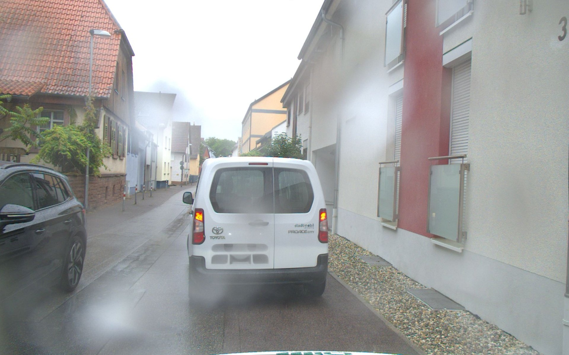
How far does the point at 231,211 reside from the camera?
18.7 feet

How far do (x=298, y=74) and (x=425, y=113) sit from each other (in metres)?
15.7

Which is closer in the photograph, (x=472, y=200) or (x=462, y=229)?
(x=472, y=200)

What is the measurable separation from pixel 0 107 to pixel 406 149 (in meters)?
10.3

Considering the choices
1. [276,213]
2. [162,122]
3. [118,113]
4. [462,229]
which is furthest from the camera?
[162,122]

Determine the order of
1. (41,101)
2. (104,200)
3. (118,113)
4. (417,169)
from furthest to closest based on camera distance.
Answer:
(118,113), (104,200), (41,101), (417,169)

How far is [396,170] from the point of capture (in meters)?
8.35

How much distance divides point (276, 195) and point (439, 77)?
124 inches

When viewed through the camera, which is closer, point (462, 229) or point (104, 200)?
point (462, 229)

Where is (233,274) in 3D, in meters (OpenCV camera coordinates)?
(-0.65, 1.12, 5.61)

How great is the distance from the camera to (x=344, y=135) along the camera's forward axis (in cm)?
1363

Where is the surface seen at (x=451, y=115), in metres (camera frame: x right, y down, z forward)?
(2.34, -0.81, 6.88)

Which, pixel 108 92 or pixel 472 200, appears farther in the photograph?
pixel 108 92

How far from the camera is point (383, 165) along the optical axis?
9666 millimetres

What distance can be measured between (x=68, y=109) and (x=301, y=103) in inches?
444

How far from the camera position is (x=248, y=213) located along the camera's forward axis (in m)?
5.70

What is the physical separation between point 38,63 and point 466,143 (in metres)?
18.3

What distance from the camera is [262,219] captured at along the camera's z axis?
5738mm

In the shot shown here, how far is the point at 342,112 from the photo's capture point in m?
13.9

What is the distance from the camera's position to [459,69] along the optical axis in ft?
22.2

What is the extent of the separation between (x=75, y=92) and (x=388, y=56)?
1371 centimetres

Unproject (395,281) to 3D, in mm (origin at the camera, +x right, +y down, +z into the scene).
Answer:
(1698, 1626, 7620)

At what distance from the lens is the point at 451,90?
6877mm
